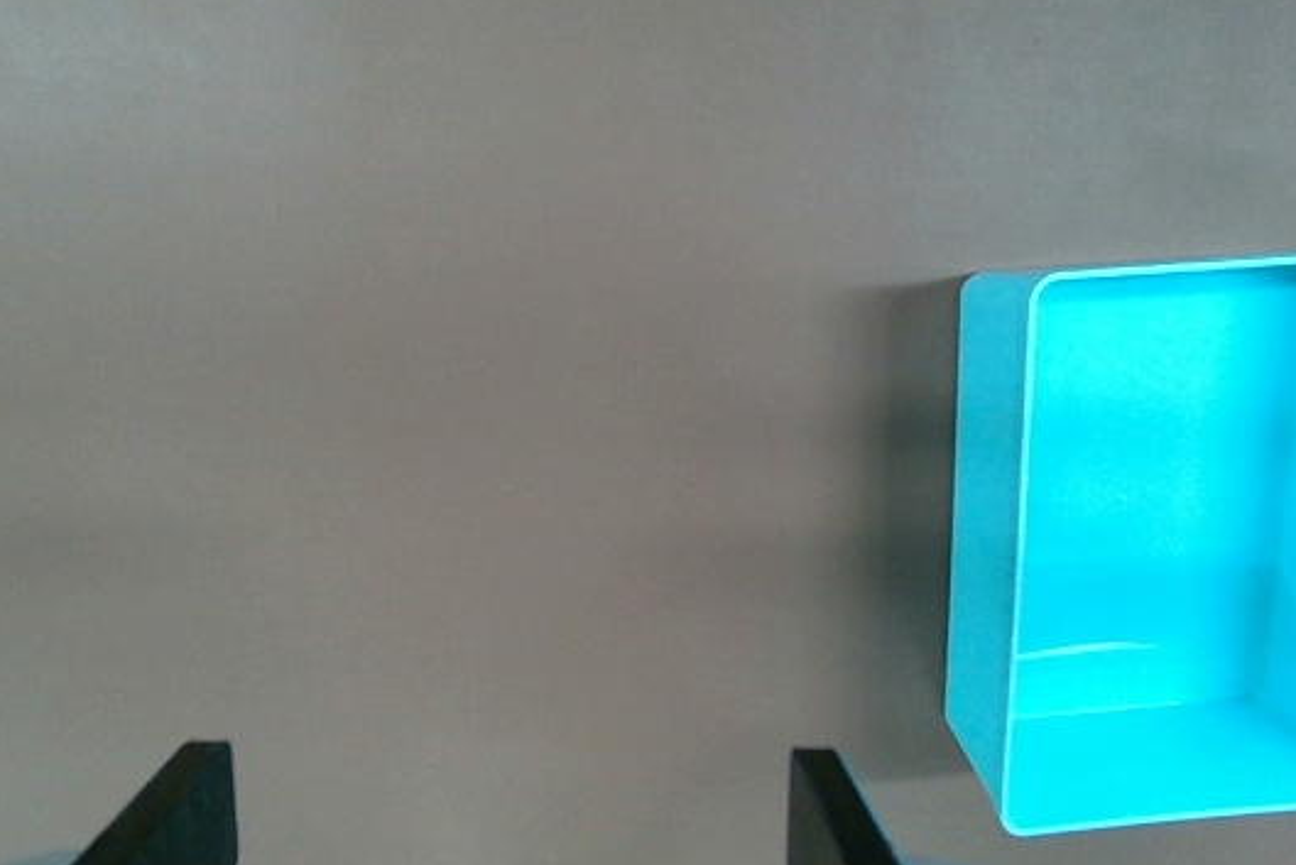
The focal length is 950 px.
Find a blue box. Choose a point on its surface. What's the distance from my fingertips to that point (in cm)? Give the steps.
Where the fingertips would meet: pixel (521, 768), depth ~ 16.4 cm
Blue box: pixel (1157, 584), depth ~ 61.5 cm
Ahead = object depth - fingertip depth = 61.5 - 16.4 = 45.1 cm
Right of the fingertips ~ 38.6 cm
Down from the fingertips ~ 4.6 cm
Straight-line distance = sqrt(ahead**2 + right**2 + down**2) = sqrt(45.1**2 + 38.6**2 + 4.6**2) = 59.5 cm
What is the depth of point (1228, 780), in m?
0.559
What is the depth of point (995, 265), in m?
0.561
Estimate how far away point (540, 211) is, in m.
0.540
